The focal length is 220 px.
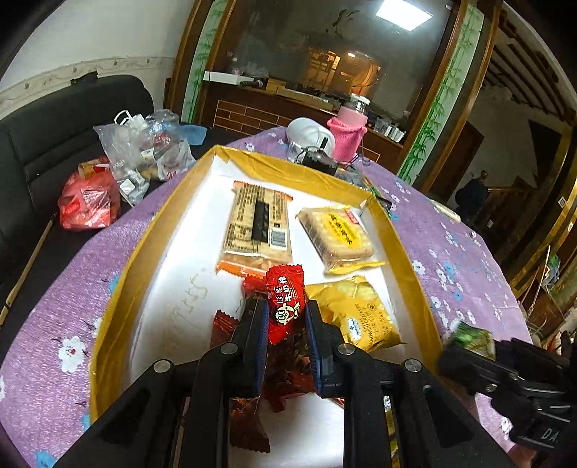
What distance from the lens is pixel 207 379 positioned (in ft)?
0.199

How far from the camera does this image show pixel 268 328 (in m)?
0.108

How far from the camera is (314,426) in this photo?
0.360 feet

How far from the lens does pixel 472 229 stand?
8.128ft

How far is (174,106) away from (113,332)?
1610mm

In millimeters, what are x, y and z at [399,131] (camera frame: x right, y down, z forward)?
(631, -643, 978)

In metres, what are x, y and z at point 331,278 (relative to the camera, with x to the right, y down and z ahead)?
(0.045, 0.029, 0.208)

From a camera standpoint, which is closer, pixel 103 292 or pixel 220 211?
pixel 103 292

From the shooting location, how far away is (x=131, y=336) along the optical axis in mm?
107

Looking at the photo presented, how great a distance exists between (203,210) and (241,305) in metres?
0.112

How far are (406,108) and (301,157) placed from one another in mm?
1180

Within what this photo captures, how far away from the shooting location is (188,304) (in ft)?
0.477

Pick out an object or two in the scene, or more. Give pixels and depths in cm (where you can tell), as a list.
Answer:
- yellow biscuit pack [337, 234]: 23.1 cm
- red candy packet [285, 302]: 11.4 cm
- pink bottle [348, 133]: 42.6 cm
- long cracker pack [258, 225]: 19.9 cm
- black sofa [54, 126]
- gold snack bag [355, 313]: 15.0 cm

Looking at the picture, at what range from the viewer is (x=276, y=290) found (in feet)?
0.379

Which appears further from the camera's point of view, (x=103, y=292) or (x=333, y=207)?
(x=333, y=207)

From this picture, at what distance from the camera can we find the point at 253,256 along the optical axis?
175 mm

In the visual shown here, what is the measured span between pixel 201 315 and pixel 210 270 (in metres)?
0.040

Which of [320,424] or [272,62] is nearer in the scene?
[320,424]
